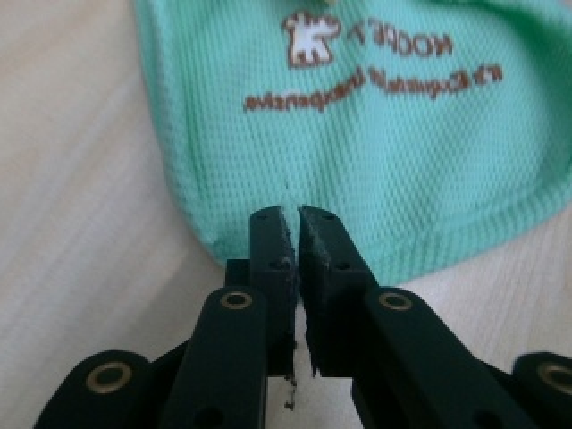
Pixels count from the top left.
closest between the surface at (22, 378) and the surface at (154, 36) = the surface at (22, 378)
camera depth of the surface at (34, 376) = 0.099 m
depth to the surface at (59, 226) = 0.110 m
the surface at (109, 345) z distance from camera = 0.104 m
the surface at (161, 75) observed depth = 0.123 m
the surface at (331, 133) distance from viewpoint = 0.122 m
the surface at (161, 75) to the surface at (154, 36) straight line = 0.017 m
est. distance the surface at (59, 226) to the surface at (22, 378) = 0.042 m
